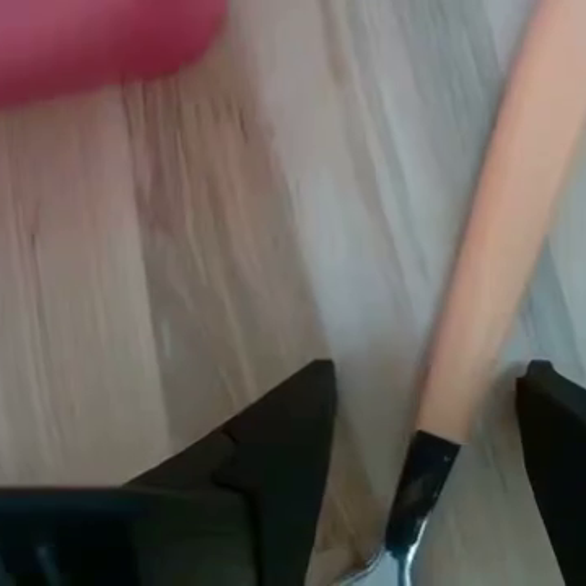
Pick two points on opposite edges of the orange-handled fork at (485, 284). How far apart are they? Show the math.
True size ≈ 1.3 cm
Opposite edges: (453, 274), (521, 296)
Apparent size = sqrt((521 - 453)^2 + (296 - 274)^2) = 71 px
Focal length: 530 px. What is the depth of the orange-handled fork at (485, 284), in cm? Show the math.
Distance = focal length * true size / apparent size = 530 * 1.3 / 71 = 9.7 cm
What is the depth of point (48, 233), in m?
0.10
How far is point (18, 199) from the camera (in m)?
0.10
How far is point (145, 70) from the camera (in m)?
0.11
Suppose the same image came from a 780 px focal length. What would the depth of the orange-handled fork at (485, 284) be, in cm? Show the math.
Distance = focal length * true size / apparent size = 780 * 1.3 / 71 = 14.3 cm
